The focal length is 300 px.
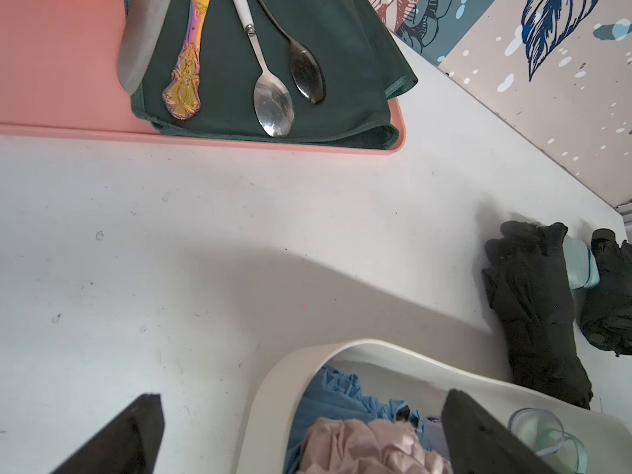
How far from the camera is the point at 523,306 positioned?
0.31 m

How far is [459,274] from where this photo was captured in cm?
33.4

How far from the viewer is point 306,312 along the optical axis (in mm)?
231

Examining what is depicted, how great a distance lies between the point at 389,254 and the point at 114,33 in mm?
278

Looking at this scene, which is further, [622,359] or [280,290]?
[622,359]

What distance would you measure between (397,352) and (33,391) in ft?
0.63

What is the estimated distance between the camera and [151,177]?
0.20 metres

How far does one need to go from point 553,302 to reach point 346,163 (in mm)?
246

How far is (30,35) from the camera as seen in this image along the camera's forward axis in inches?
7.13

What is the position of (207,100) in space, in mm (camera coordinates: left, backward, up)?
(85, -226, 99)

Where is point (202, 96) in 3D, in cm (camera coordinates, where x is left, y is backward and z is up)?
(8.8, -22.5, 10.2)

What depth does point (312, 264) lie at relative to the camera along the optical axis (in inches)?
9.63

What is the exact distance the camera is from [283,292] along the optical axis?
22.6 centimetres

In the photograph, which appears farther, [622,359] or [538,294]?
[622,359]

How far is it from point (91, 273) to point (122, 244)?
22 millimetres

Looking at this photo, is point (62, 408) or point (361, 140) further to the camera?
point (361, 140)

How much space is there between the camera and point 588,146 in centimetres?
56.6

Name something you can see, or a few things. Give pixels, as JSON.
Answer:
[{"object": "pink umbrella", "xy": [366, 459]}]
